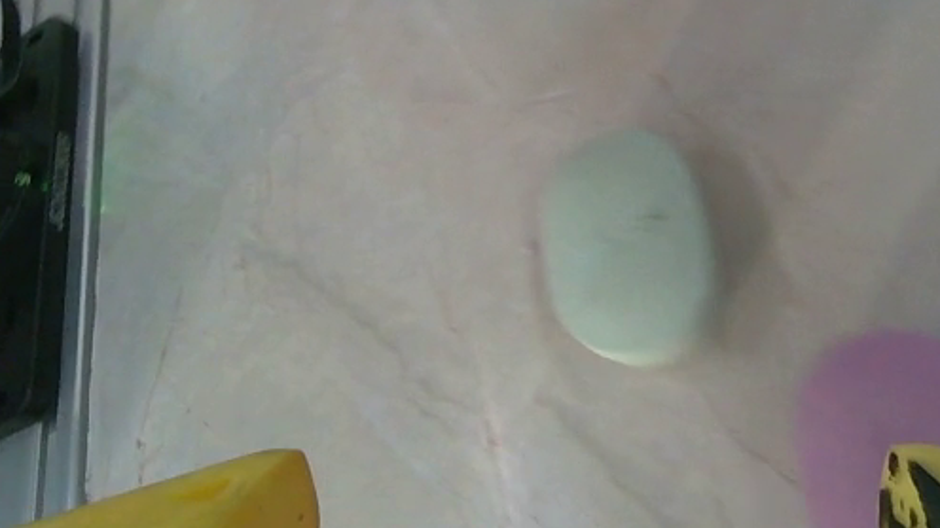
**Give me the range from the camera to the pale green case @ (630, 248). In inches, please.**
7.0

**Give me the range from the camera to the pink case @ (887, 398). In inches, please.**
5.7

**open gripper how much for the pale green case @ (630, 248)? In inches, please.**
1.6

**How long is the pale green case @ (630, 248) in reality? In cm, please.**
5.8

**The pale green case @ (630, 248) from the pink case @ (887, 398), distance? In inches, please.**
2.5

